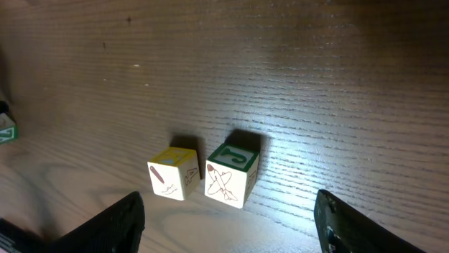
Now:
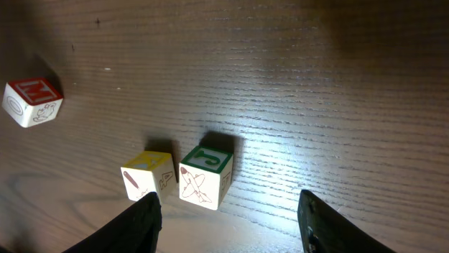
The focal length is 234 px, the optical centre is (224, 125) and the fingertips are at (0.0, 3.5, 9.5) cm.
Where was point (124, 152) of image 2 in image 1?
[149, 147]
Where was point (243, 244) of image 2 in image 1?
[265, 243]
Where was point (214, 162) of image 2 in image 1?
[240, 160]
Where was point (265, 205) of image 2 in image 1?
[290, 206]
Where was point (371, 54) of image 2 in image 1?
[413, 52]
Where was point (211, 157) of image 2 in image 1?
[237, 155]
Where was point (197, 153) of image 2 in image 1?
[224, 151]
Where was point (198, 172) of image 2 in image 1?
[225, 169]
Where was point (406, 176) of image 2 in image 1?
[448, 183]
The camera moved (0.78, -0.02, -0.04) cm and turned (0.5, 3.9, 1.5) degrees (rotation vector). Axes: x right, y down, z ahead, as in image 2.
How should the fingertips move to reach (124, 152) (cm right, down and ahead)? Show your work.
Match in image 1: (149, 147)
Lens distortion: small
With the camera's turn undone = (149, 147) rotated by (-0.5, -3.9, -1.5) degrees = (132, 152)
Shift in x = 132 - 124 = 8 px, too small to triangulate
Depth ≈ 21.3 cm
Right of the camera = (x - centre x) * depth / focal length = (124 - 224) * 21.3 / 234 = -9.1 cm
Down from the camera = (y - centre y) * depth / focal length = (152 - 125) * 21.3 / 234 = 2.5 cm
Offset = (right, down, depth) - fingertips = (-9.1, 2.5, 21.3) - (0.0, 3.5, 9.5) = (-9.1, -1.0, 11.8) cm
Is that point where the fingertips would close? no
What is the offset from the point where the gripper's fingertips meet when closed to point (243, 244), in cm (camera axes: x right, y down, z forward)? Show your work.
Match in image 1: (265, 243)
Lens distortion: small
With the camera's turn undone = (265, 243) rotated by (-0.5, -3.9, -1.5) degrees = (252, 243)
Shift in x = 252 - 243 = 9 px, too small to triangulate
Depth ≈ 20.0 cm
Right of the camera = (x - centre x) * depth / focal length = (243 - 224) * 20.0 / 234 = 1.6 cm
Down from the camera = (y - centre y) * depth / focal length = (244 - 125) * 20.0 / 234 = 10.2 cm
Offset = (right, down, depth) - fingertips = (1.6, 10.2, 20.0) - (0.0, 3.5, 9.5) = (1.6, 6.7, 10.5) cm
Is that point where the fingertips would close? no
